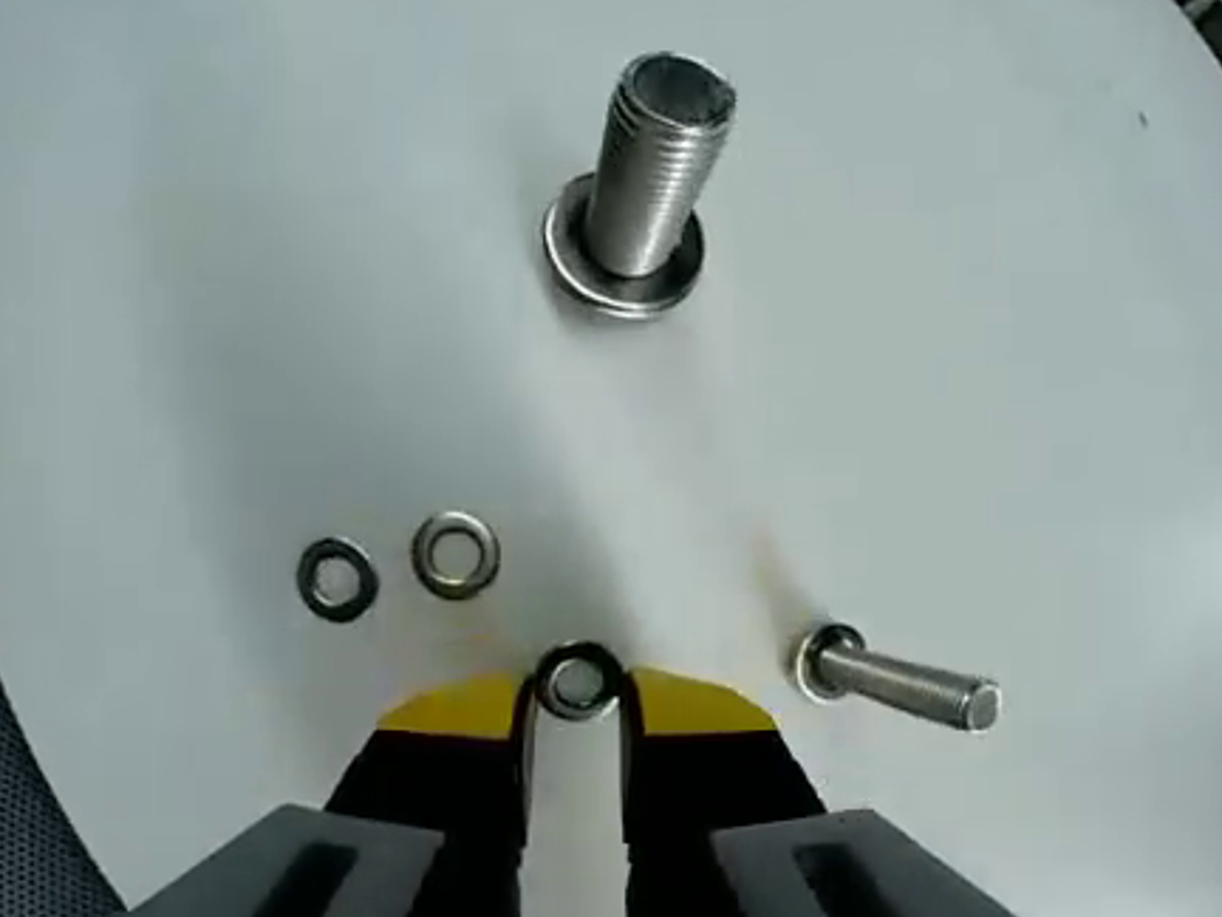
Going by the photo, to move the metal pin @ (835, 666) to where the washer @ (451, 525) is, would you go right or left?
left
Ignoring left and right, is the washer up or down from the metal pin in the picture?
up
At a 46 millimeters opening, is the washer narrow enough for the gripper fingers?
Yes
